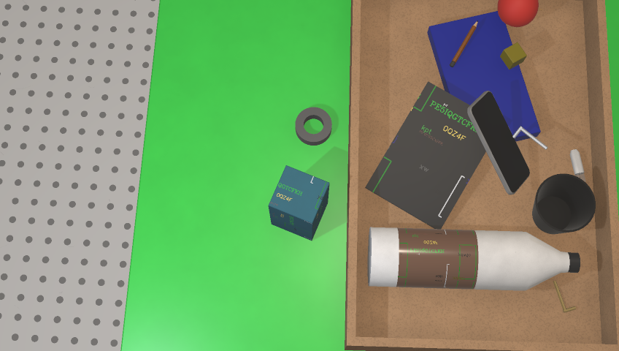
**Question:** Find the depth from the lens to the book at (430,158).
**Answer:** Looks like 4.7 feet.

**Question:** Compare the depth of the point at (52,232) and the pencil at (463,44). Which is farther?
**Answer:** the point at (52,232)

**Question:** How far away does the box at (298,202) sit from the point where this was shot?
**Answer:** Approximately 4.4 feet.

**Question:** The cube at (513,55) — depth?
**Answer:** Maybe 4.8 feet.

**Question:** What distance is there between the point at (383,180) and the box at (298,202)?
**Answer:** Somewhere around 0.6 feet.

